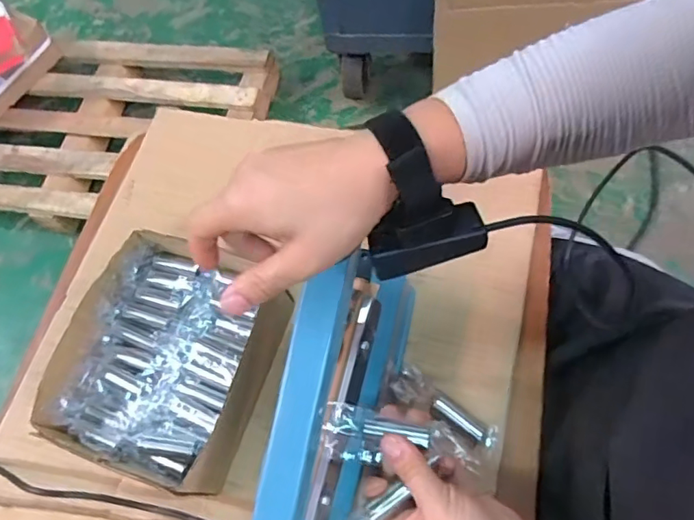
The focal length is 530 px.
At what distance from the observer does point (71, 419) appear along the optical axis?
453mm

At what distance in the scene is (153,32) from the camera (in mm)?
1604

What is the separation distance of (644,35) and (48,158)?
1.31 metres

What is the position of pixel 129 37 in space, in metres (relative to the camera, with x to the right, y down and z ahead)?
(-0.652, -0.667, 1.577)

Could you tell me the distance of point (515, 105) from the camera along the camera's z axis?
0.28 metres

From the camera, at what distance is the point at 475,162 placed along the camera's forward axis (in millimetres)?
289

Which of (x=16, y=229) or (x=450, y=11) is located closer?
(x=450, y=11)

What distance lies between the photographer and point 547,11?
40.16 inches

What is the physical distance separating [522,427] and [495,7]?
2.756 ft

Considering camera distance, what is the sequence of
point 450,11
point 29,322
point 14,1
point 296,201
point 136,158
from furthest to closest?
point 14,1
point 29,322
point 450,11
point 136,158
point 296,201

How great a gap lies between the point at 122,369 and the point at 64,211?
2.821 feet

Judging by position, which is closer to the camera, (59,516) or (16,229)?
(59,516)

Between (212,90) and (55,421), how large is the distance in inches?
39.36

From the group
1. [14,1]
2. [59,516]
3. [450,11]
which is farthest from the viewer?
[14,1]

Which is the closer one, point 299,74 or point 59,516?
point 59,516

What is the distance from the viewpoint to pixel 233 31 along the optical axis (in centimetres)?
151.5

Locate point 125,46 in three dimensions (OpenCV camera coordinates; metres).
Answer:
(-0.585, -0.564, 1.394)

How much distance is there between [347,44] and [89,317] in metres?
0.91

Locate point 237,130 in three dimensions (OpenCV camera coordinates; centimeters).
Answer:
(-13.0, -15.4, 62.6)

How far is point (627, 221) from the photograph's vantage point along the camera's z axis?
110.0 centimetres

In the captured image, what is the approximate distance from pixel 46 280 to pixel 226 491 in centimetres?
97.9

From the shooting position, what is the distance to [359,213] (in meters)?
0.28

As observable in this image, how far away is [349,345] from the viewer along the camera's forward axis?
430 millimetres
